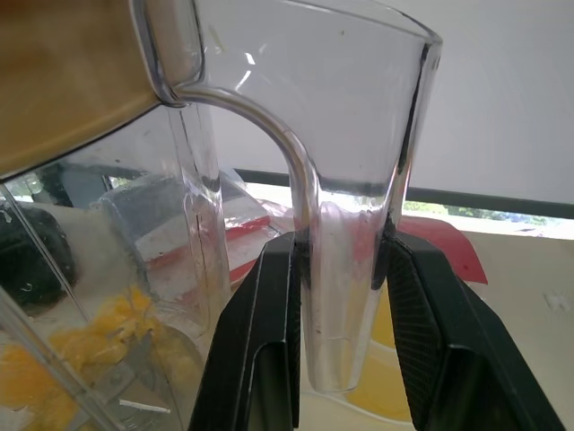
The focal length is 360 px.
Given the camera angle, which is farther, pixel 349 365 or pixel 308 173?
pixel 349 365

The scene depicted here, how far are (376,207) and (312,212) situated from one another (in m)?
0.02

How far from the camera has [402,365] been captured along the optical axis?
3.04 inches

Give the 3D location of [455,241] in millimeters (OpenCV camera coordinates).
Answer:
(230, 32, 481)

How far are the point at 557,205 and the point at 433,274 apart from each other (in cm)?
77.2

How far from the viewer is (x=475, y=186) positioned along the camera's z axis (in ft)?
2.27

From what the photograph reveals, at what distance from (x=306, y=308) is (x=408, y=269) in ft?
0.12

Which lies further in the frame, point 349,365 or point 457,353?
point 349,365

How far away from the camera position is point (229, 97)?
7.1 centimetres

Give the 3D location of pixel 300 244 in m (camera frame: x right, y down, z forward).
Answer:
(0.004, 0.007, 0.088)

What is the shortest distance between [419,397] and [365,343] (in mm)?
47

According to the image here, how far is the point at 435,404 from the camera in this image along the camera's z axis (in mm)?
64

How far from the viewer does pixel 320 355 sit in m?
0.11

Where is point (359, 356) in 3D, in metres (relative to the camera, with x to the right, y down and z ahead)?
(0.025, 0.046, 0.119)

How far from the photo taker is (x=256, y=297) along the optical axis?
6.8 centimetres

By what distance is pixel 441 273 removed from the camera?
0.233ft

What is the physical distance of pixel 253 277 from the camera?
73 mm

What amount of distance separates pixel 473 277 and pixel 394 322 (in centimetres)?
41.2

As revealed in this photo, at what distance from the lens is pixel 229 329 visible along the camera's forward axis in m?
0.06

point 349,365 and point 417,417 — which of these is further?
point 349,365

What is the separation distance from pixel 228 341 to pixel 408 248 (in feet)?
0.14
